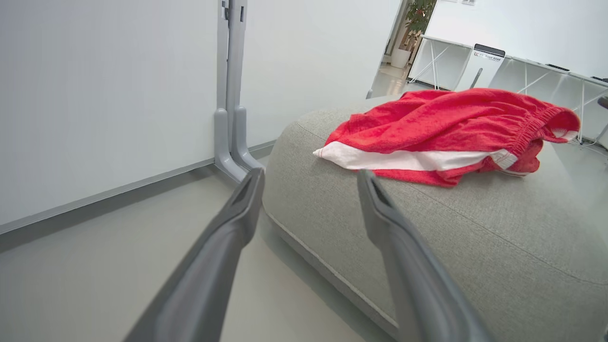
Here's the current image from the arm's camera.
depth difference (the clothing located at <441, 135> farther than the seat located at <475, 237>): 52 mm
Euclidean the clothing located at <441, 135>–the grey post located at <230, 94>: 554 mm
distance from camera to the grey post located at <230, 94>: 670 mm
